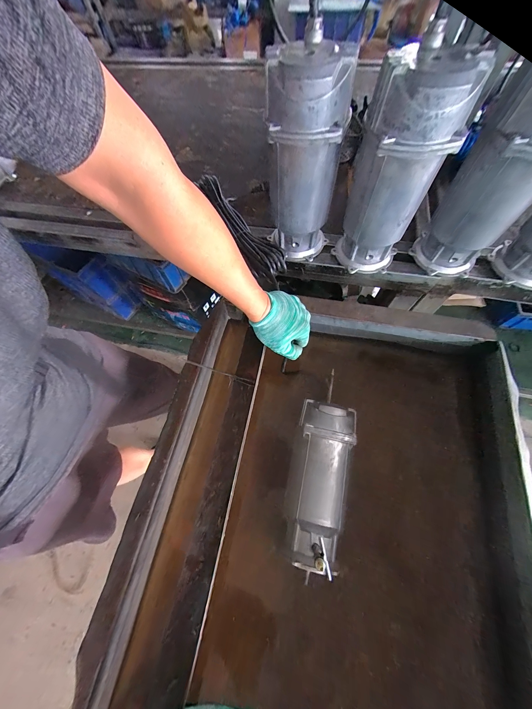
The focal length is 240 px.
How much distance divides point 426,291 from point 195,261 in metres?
0.54

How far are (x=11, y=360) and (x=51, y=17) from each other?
25.2 cm

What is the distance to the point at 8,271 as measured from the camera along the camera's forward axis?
8.53 inches

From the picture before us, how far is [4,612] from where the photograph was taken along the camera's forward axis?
3.208 ft

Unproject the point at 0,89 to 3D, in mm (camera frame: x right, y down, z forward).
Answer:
(-152, -152, 138)

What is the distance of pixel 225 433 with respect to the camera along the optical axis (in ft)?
1.37

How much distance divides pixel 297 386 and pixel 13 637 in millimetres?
1509

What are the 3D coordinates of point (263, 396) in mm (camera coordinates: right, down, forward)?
(-7, 111, 632)

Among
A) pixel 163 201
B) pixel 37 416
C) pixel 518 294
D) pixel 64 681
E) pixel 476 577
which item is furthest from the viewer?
pixel 64 681

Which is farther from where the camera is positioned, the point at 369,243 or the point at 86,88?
the point at 369,243

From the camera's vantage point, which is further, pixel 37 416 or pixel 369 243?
pixel 369 243

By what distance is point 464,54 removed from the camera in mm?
289

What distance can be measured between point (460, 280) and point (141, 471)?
1.10 meters

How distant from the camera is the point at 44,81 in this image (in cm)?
14.6

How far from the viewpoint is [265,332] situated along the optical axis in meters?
0.41

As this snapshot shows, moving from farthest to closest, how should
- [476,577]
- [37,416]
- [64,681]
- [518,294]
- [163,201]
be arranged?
[64,681] > [518,294] > [476,577] > [37,416] > [163,201]

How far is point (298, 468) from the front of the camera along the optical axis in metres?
0.57

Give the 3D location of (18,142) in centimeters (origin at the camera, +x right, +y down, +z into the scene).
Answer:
(-16.5, -14.1, 16.0)

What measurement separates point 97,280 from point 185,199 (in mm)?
1317

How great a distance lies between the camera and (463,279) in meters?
0.52

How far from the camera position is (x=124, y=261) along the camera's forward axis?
0.93m

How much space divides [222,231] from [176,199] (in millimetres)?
72

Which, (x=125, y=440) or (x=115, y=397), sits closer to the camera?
(x=115, y=397)
